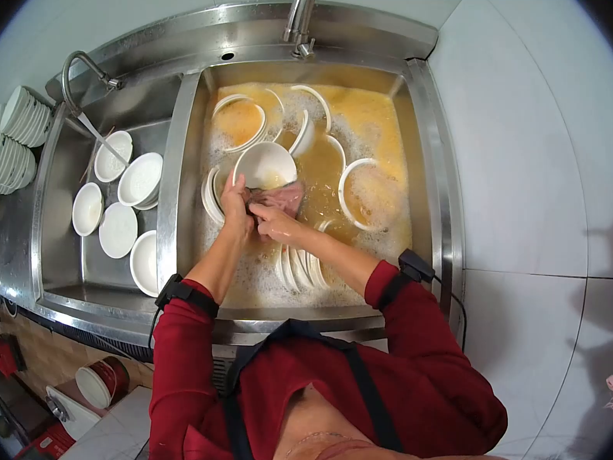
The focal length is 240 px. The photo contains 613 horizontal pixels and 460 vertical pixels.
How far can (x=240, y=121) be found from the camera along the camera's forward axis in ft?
1.76

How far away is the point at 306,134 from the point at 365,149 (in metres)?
0.15

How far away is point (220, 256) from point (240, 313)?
15.8 centimetres

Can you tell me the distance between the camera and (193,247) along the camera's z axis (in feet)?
1.63

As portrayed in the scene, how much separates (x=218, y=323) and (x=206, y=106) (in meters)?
0.53

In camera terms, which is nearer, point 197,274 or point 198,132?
point 197,274

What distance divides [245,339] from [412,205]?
0.47 meters

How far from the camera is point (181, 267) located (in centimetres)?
42.0

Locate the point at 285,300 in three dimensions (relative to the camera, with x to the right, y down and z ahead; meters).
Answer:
(-0.046, 0.155, 0.511)

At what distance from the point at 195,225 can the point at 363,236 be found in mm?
389

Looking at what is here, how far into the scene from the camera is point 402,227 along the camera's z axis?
553 mm

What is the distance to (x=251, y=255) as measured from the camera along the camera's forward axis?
507 mm

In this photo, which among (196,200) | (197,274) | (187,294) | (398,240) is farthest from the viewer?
(398,240)

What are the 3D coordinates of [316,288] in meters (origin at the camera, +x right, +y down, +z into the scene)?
(0.023, 0.130, 0.519)

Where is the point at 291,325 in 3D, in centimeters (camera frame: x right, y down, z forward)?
(-1.9, 12.6, 29.8)

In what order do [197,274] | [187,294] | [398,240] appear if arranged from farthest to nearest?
[398,240]
[197,274]
[187,294]

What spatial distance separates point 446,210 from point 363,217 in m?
0.20

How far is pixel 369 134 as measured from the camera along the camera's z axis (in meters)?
0.56

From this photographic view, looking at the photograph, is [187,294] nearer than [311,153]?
Yes

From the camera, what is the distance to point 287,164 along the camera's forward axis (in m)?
0.54

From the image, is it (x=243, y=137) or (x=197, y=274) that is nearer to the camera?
(x=197, y=274)

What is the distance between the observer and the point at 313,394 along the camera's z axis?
0.662 feet

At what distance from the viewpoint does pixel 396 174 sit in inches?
22.01
